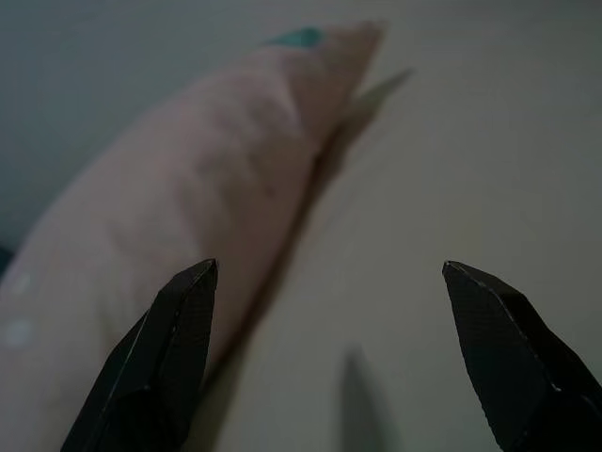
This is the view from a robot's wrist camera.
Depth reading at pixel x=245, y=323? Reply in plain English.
The camera sees pixel x=245, y=323 at a depth of 0.257 meters.
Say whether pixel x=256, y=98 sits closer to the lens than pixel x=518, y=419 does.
No
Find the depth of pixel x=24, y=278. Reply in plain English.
Measured from the camera, pixel x=24, y=278 is 0.198 meters away.
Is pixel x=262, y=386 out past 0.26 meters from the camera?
No
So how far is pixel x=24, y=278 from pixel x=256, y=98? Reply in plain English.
The direct distance between pixel x=24, y=278 and pixel x=256, y=98 works out to 0.190 meters.
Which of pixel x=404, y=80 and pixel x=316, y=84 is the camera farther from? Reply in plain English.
As for pixel x=404, y=80 and pixel x=316, y=84, the farther away is pixel x=404, y=80.
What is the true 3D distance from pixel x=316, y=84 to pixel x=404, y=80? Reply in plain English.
Pixel x=316, y=84 and pixel x=404, y=80 sit about 0.146 meters from each other.
